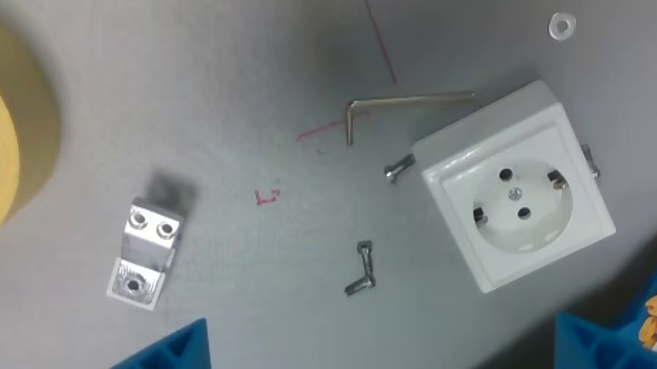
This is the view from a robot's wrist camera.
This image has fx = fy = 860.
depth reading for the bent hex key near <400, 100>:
38.2 centimeters
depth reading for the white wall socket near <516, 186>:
36.6 centimeters
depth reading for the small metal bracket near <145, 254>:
38.2 centimeters
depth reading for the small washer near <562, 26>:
37.2 centimeters
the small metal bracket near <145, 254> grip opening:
2.2 centimeters
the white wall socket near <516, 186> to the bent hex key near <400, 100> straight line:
6.5 centimeters
